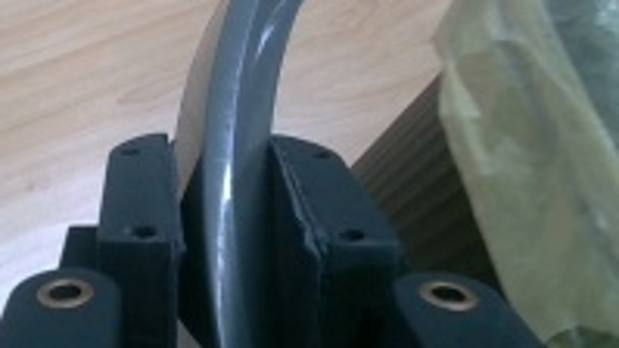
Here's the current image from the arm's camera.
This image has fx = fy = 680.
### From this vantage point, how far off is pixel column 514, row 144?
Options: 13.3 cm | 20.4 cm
20.4 cm

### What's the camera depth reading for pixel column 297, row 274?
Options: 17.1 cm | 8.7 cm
8.7 cm

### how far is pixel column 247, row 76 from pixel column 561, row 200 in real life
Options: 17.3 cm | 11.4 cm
11.4 cm

